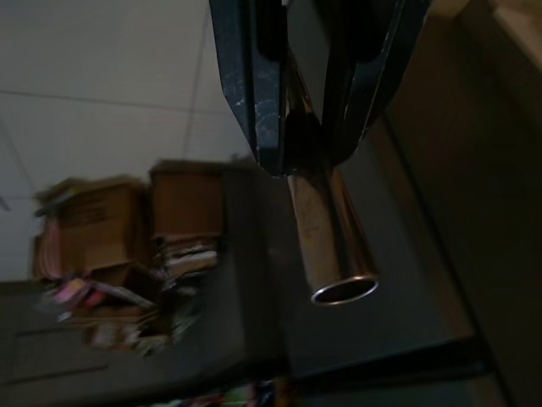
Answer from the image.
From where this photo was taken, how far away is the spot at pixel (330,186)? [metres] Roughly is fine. 0.09 metres.
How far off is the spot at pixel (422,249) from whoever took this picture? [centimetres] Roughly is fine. 43 centimetres.
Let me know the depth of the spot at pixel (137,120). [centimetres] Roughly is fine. 97 centimetres.
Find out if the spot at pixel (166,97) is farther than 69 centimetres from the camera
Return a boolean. True
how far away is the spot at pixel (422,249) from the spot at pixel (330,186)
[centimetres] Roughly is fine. 39 centimetres.
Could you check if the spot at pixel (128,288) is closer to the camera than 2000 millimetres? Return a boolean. True
